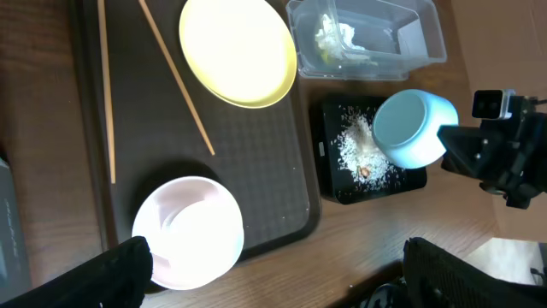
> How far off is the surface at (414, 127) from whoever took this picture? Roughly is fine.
0.37 m
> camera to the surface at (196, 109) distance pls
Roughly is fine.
0.37 m
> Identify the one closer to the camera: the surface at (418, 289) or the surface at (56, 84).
The surface at (418, 289)
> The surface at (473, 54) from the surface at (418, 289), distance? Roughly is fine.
0.98 m
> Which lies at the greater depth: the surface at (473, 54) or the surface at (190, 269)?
The surface at (473, 54)
